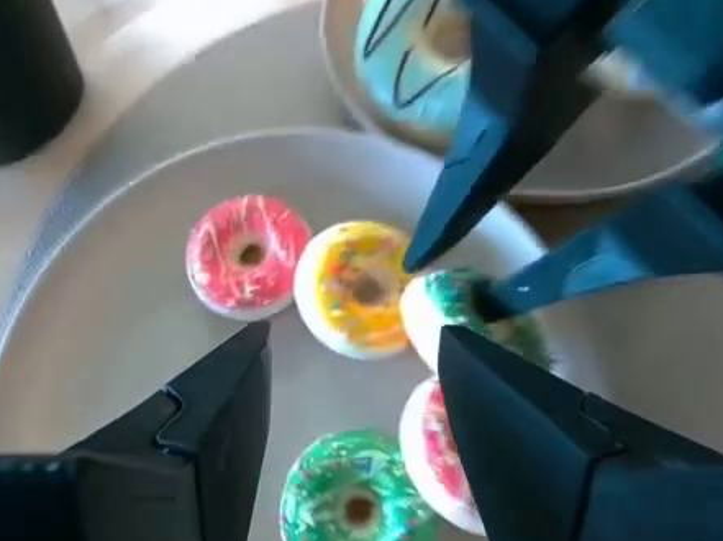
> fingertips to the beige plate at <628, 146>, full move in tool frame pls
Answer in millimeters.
121 millimeters right, 24 millimeters up, 129 millimeters forward
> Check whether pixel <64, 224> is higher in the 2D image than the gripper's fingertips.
yes
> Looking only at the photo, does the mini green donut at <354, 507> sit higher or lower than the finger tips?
lower
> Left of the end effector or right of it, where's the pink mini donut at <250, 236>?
left
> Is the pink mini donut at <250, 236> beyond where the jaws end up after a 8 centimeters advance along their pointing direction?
yes
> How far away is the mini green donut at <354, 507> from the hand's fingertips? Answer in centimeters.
8.6 centimeters
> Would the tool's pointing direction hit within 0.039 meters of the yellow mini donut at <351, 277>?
yes
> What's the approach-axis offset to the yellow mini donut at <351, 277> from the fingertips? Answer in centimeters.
7.9 centimeters
